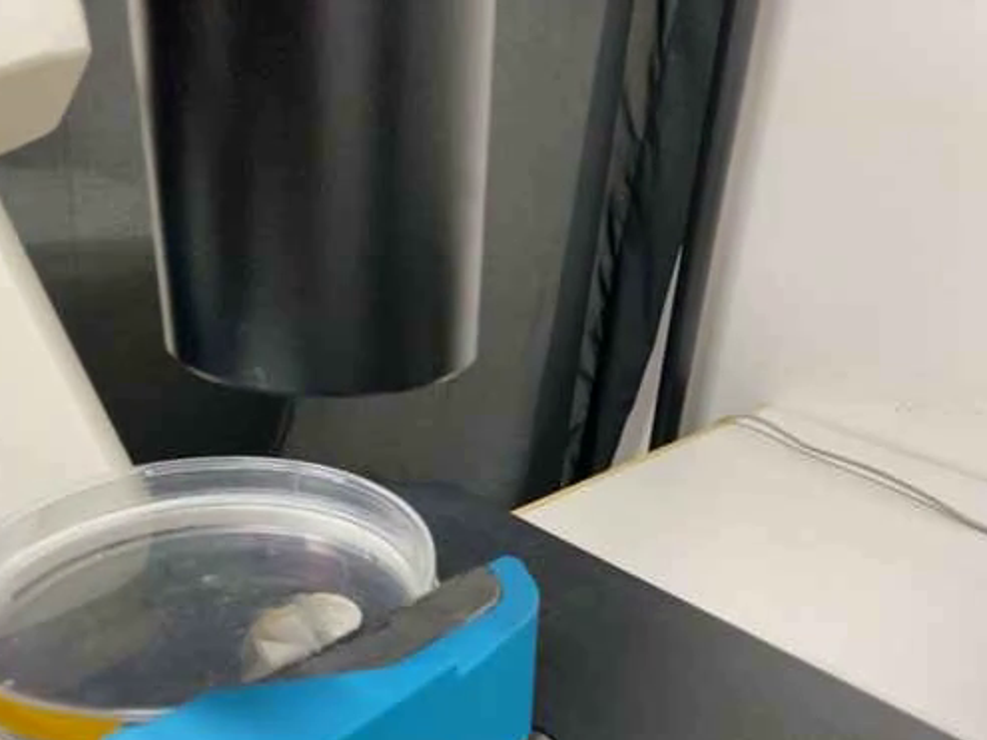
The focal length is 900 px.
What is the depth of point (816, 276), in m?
0.79
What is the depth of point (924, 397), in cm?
75.7
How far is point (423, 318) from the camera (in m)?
0.12
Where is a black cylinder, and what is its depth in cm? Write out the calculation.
Position in the image: (318, 128)
Endpoints: (154, 197), (483, 197)
Apparent size = 483 - 154 = 329 px
Physical size ~ 4.1 cm
Distance from the camera = focal length * physical size / apparent size = 900 * 4.1 / 329 = 11.2 cm
